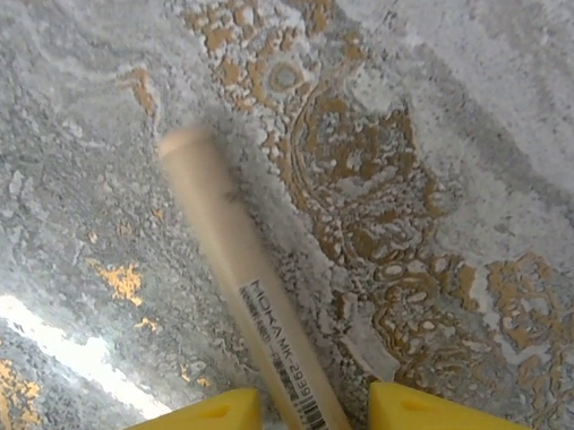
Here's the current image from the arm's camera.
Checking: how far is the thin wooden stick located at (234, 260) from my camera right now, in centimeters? Roughly 8.4 cm.
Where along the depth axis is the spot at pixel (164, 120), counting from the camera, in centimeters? Approximately 8.9 cm.
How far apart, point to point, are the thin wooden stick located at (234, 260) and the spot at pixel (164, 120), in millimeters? approx 31 mm
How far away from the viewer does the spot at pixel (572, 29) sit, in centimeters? Depth: 7.7 cm.
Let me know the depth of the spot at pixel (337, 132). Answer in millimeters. Estimated at 85 mm.
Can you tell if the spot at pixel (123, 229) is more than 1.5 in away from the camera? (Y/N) Y
